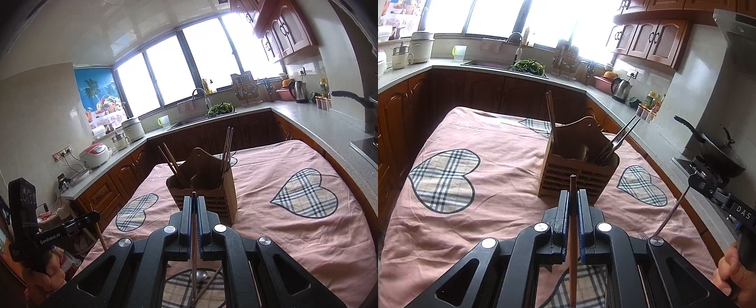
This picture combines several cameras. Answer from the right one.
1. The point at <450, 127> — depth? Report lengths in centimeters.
45.5 centimeters from the camera.
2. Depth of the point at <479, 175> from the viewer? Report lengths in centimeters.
35.2 centimeters.
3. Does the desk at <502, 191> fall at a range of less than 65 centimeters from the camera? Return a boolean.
True
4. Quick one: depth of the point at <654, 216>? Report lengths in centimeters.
Maybe 41.7 centimeters.
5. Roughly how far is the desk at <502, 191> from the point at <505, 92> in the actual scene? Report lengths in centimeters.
The distance is about 117.8 centimeters.
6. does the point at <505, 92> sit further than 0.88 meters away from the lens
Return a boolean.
True
